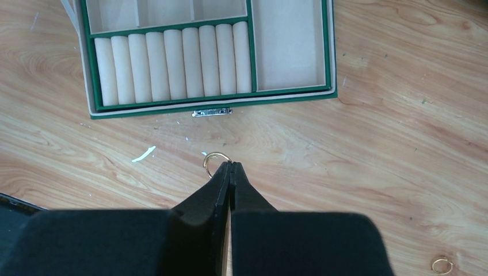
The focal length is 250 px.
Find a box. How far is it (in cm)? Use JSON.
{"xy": [290, 24], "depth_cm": 23.1}
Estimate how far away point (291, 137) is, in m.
0.28
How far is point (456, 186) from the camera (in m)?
0.28
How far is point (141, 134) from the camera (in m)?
0.29
